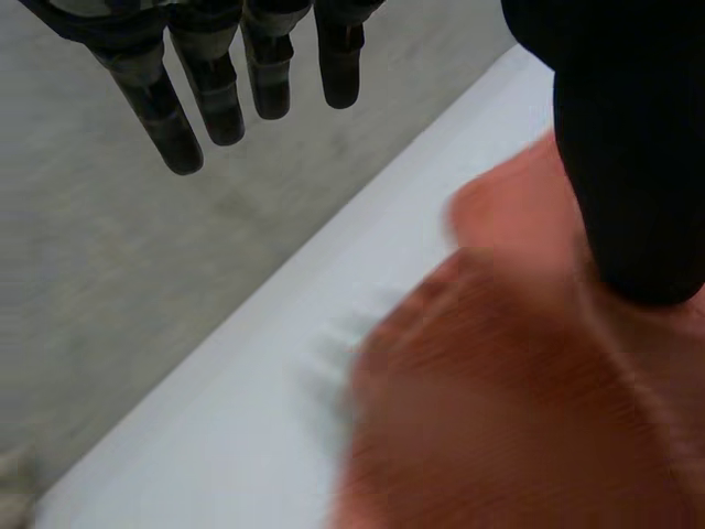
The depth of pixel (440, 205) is 0.358 metres.
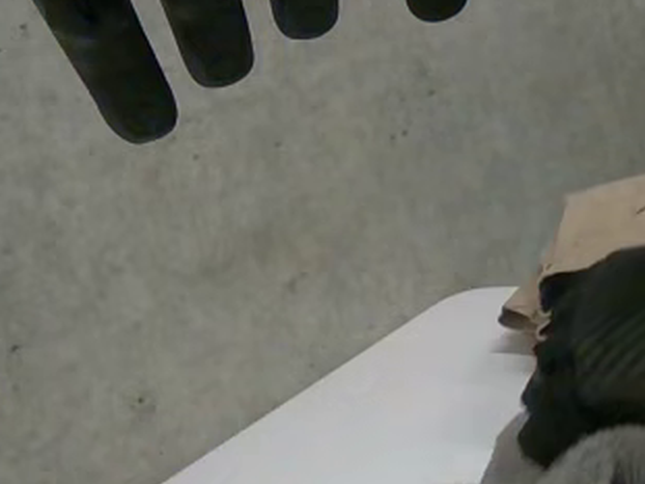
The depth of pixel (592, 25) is 1.283 metres.
